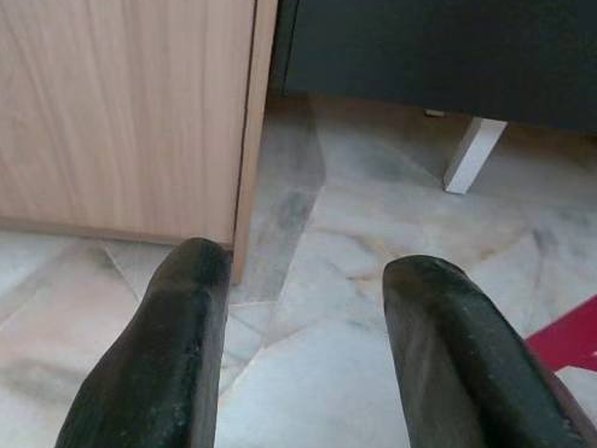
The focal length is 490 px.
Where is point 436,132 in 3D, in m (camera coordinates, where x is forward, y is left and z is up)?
(1.018, -0.277, 0.185)

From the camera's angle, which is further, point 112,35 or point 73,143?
point 73,143

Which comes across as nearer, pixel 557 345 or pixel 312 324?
pixel 557 345

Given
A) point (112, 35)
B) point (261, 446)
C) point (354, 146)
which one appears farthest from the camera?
point (354, 146)

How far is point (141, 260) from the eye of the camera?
0.687 meters

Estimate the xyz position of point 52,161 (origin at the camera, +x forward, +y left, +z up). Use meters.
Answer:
(0.518, 0.265, 0.068)

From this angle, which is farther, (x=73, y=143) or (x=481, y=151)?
(x=481, y=151)

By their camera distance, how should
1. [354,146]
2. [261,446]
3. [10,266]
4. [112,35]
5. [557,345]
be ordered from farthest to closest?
[354,146] > [10,266] > [261,446] > [557,345] > [112,35]

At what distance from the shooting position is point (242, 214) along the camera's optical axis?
0.576 m

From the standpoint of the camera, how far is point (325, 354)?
64.2 cm

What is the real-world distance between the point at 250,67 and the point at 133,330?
15.72 inches

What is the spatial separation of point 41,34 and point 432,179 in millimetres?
686

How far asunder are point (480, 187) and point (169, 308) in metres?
0.922

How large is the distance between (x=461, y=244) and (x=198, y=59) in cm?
55.5

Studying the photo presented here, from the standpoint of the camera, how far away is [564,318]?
48.6 cm

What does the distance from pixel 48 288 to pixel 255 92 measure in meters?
0.401

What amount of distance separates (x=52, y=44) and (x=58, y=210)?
0.224 metres

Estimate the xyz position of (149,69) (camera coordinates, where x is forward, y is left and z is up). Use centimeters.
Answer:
(43.6, 13.3, 13.7)

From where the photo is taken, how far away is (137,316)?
0.232 feet

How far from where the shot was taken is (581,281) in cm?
80.8

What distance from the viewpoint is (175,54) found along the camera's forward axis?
42.6 centimetres

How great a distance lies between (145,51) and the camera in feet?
1.387

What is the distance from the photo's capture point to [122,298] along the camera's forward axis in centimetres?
64.2
